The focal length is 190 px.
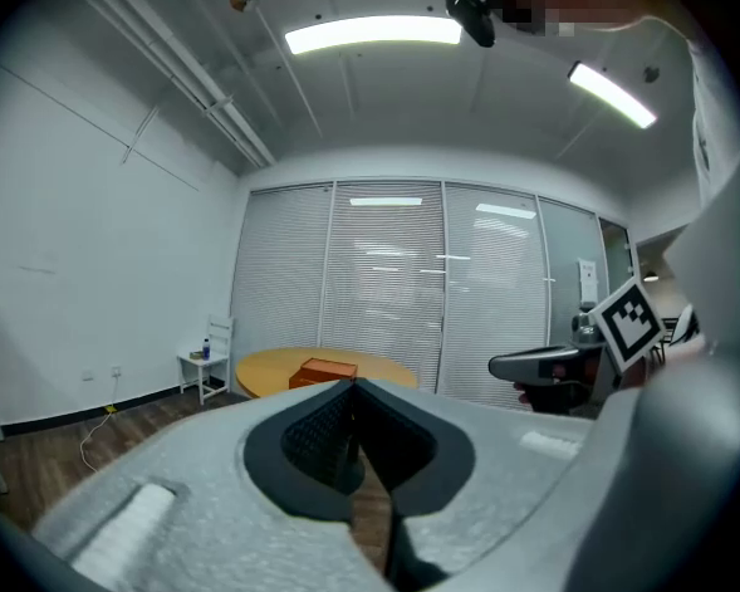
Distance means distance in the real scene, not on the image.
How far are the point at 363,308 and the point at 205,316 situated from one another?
6.050 feet

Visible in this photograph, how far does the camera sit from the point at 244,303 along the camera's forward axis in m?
1.87

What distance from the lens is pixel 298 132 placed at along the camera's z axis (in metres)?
1.93

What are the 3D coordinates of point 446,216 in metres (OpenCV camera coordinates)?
(0.750, -0.760, 1.691)

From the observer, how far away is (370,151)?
182.1cm

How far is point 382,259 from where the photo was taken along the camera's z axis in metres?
1.74

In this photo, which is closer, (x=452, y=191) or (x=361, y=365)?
(x=361, y=365)

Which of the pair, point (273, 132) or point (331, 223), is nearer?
point (331, 223)

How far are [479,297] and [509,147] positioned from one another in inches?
76.20

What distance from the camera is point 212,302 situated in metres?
1.85

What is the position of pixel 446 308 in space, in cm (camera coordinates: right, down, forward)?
(69.0, 11.6, 165.4)

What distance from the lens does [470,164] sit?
1.70 m

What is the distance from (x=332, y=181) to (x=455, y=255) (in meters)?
1.49

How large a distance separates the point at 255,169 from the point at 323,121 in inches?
43.94

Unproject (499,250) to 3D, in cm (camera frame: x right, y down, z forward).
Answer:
(126.4, -42.7, 163.2)

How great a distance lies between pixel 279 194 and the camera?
1.91 metres

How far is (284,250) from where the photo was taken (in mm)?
1850

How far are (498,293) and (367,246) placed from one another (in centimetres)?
131.6

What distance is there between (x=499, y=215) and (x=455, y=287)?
0.91 metres

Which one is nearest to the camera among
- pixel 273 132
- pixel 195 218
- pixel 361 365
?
pixel 361 365

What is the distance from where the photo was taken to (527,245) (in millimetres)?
1602

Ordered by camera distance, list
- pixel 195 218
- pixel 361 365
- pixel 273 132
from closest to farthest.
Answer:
pixel 361 365
pixel 195 218
pixel 273 132

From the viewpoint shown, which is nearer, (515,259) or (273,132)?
(515,259)
